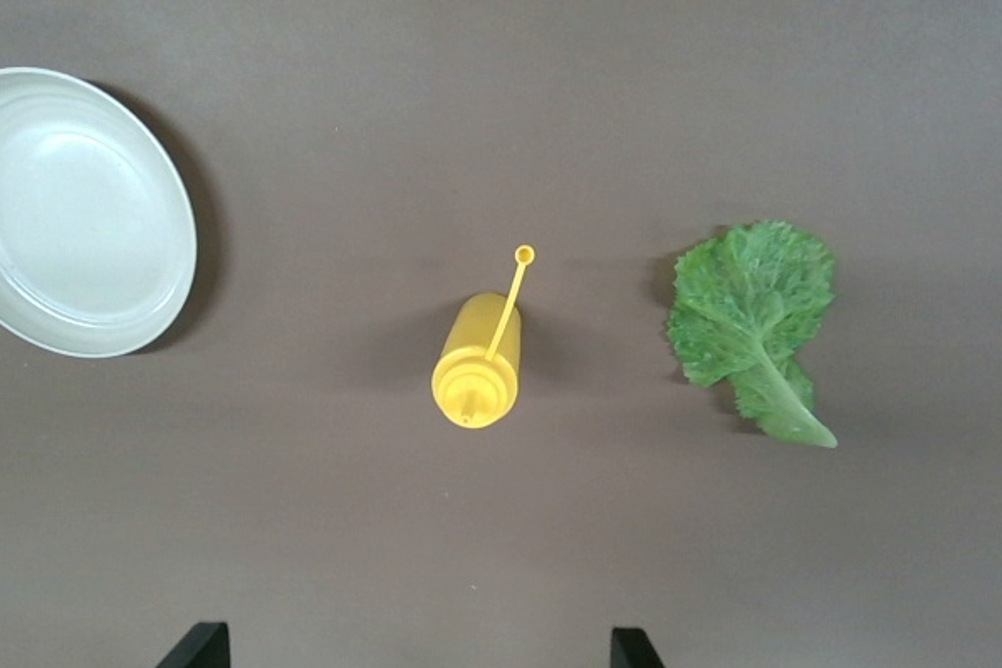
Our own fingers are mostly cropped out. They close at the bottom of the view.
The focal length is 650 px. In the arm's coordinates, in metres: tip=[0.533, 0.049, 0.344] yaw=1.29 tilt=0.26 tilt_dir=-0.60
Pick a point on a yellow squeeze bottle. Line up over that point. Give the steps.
Yellow squeeze bottle: at (474, 378)
Where the gripper would land: (475, 388)
Offset right in the image ≈ -0.001 m
Offset up in the image ≈ 0.005 m
Image right, in the arm's axes = (cos(yaw), sin(yaw)) = (cos(1.29), sin(1.29)) = (0.277, 0.961)
Image up, in the arm's axes = (-sin(yaw), cos(yaw)) = (-0.961, 0.277)
Move = offset right · image right + offset up · image up = -0.001 · (0.277, 0.961) + 0.005 · (-0.961, 0.277) = (-0.005, 0.000) m
New position = tip + move = (0.533, 0.049) + (-0.005, 0.000) = (0.528, 0.049) m
Length of the move = √((-0.005)² + 0.000²) = 0.005 m
Lined up already (within 0.02 m)? 0.005 < 0.02, so yes
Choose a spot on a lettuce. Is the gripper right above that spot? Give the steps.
Lettuce: at (754, 294)
Where the gripper would land: (475, 388)
Offset right in the image ≈ 0.183 m
Offset up in the image ≈ 0.026 m
Image right, in the arm's axes = (cos(yaw), sin(yaw)) = (cos(1.29), sin(1.29)) = (0.277, 0.961)
Image up, in the arm's axes = (-sin(yaw), cos(yaw)) = (-0.961, 0.277)
Move = offset right · image right + offset up · image up = 0.183 · (0.277, 0.961) + 0.026 · (-0.961, 0.277) = (0.026, 0.183) m
New position = tip + move = (0.533, 0.049) + (0.026, 0.183) = (0.559, 0.232) m
Length of the move = √(0.026² + 0.183²) = 0.185 m
Lined up (within 0.02 m)? 0.185 ≥ 0.02, so no
